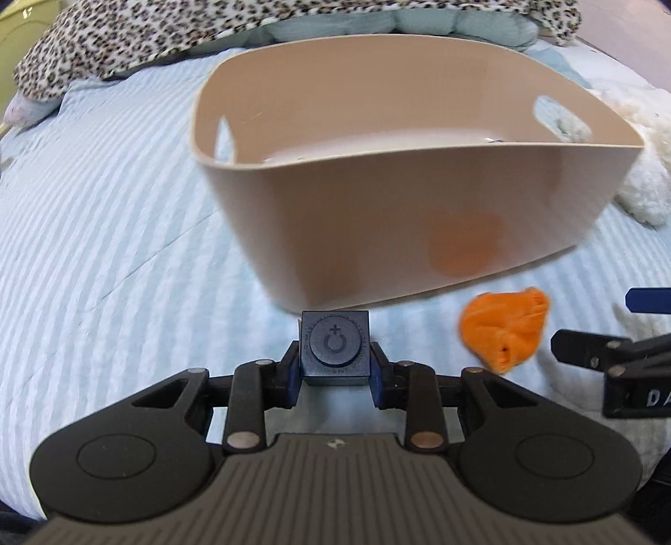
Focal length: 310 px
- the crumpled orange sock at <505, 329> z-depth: 5.9 in
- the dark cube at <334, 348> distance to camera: 5.0 in
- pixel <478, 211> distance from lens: 5.1 in
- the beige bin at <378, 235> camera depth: 5.1 in
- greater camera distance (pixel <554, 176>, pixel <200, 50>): pixel <200, 50>
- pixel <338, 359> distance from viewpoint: 4.9 in
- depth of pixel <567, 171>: 4.6 in
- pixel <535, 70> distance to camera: 8.4 in
